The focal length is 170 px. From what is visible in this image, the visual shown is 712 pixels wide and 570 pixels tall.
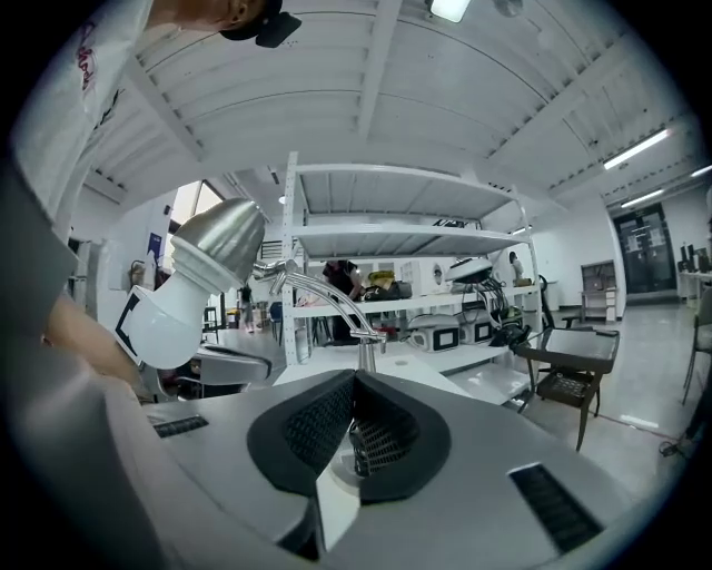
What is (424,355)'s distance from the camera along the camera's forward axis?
101.1 centimetres

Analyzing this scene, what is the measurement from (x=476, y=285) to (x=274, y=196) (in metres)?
6.597

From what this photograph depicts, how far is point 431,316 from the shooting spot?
1.094 meters

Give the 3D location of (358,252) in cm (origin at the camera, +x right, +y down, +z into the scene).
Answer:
(1.9, -27.1, 134.5)

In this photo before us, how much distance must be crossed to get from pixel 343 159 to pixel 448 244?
1358mm

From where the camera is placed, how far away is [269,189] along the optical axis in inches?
192.55

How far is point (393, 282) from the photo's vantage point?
3.647 feet

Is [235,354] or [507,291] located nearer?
[235,354]

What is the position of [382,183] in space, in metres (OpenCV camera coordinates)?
(0.176, -0.701, 1.038)

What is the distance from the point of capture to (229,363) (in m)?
0.142

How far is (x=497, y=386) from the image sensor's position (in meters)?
1.069

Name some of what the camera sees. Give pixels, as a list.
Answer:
- dark cart [579, 363]

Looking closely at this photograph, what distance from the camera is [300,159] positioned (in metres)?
1.465

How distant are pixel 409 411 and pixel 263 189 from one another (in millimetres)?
6617

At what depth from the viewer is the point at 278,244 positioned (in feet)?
21.710

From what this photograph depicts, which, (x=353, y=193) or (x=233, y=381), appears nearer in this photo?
(x=233, y=381)

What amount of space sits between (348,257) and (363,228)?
0.577 metres

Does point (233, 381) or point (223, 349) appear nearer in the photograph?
point (233, 381)
